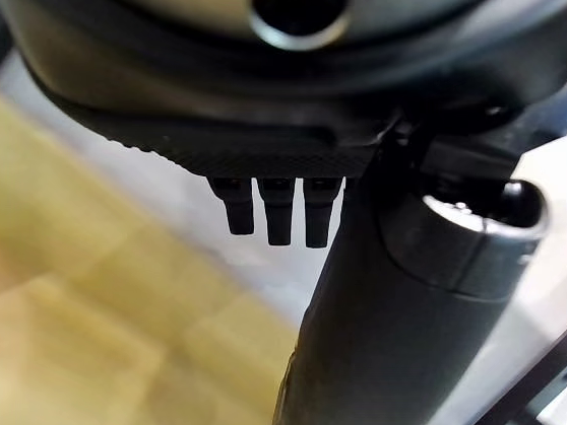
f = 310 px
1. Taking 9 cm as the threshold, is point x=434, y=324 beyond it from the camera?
no
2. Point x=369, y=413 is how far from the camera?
The distance between the lens and point x=369, y=413 is 7.3 cm.
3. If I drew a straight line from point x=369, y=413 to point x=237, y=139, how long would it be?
Measured in 3D, the distance from point x=369, y=413 to point x=237, y=139 is 7.2 cm.
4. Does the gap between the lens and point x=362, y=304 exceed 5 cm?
yes
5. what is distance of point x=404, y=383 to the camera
In this image, the depth of point x=404, y=383 is roughly 6.7 cm.
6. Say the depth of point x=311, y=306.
Point x=311, y=306 sits 8.1 cm from the camera.
